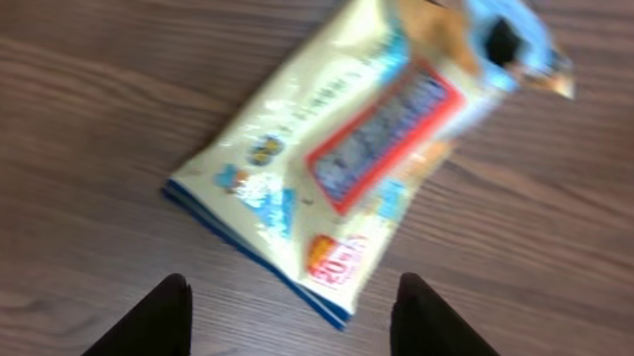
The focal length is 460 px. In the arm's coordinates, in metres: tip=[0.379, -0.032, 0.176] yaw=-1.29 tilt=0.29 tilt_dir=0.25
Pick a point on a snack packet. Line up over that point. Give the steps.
Snack packet: pixel (302, 184)
Going straight down, the gripper lands at: (279, 151)
Offset right in the picture: about 0.012 m
Offset up in the picture: about -0.017 m
Picture right, in the arm's axes = (cos(yaw), sin(yaw)) = (cos(-1.29), sin(-1.29)) = (0.277, -0.961)
Picture up, in the arm's axes = (-sin(yaw), cos(yaw)) = (0.961, 0.277)
Move = offset right * picture right + offset up * picture up = 0.012 * (0.277, -0.961) + (-0.017) * (0.961, 0.277) = (-0.013, -0.016) m
New position = tip + move = (0.379, -0.032) + (-0.013, -0.016) = (0.366, -0.048) m
Distance to move = sqrt((-0.013)^2 + (-0.016)^2) = 0.021 m
Already lined up (within 0.02 m)? 0.021 >= 0.02, so no
